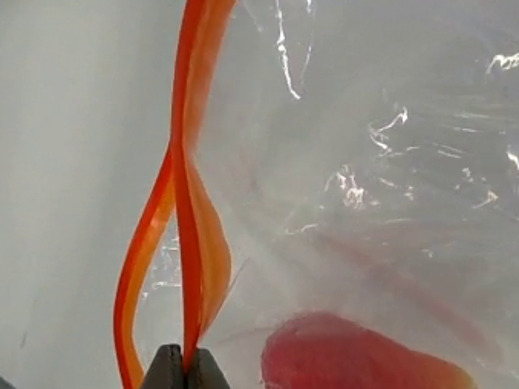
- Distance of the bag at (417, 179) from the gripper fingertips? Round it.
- 20 centimetres
